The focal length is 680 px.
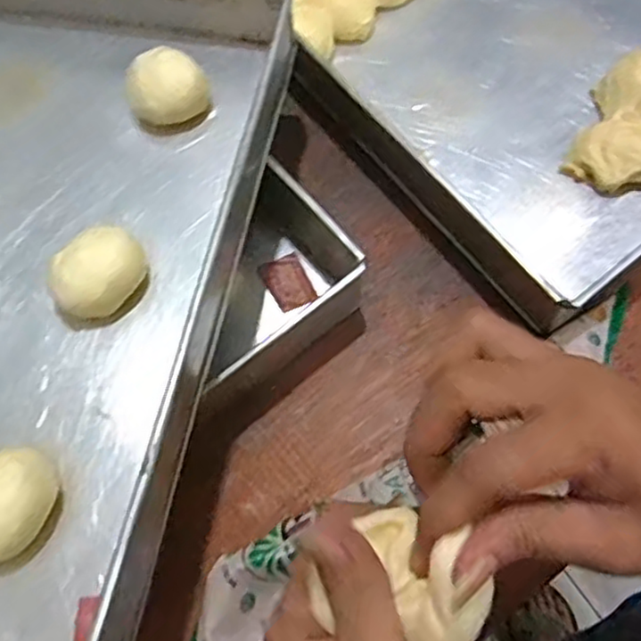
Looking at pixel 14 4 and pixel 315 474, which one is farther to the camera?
pixel 14 4

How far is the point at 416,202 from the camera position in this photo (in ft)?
1.617

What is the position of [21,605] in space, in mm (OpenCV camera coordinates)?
(-138, 131, 349)

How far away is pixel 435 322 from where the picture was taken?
460mm

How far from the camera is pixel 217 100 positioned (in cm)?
45.6

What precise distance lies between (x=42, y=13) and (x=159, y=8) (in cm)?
9.4

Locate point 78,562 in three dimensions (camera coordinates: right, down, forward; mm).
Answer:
(-114, 114, 354)

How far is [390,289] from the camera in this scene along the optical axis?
0.469 metres

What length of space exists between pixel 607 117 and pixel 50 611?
484 millimetres

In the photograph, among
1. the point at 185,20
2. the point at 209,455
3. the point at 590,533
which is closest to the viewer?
the point at 590,533

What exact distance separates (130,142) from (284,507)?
25.6cm

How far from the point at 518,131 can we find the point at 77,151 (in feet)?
1.082

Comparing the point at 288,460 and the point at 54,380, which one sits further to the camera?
the point at 288,460

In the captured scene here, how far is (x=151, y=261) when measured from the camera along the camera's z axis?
1.355ft

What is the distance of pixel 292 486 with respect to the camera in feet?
1.437

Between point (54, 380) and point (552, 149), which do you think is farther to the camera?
point (552, 149)

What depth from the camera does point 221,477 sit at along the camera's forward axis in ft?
1.418

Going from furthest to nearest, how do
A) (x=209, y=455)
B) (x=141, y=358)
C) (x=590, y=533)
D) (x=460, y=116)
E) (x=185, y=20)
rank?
(x=460, y=116)
(x=185, y=20)
(x=209, y=455)
(x=141, y=358)
(x=590, y=533)

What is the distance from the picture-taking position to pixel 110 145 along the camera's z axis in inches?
17.94

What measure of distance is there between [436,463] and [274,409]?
0.227 m

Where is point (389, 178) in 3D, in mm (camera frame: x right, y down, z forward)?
(53, -109, 503)

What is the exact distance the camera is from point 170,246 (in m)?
0.416

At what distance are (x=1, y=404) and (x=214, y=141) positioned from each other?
19.9cm
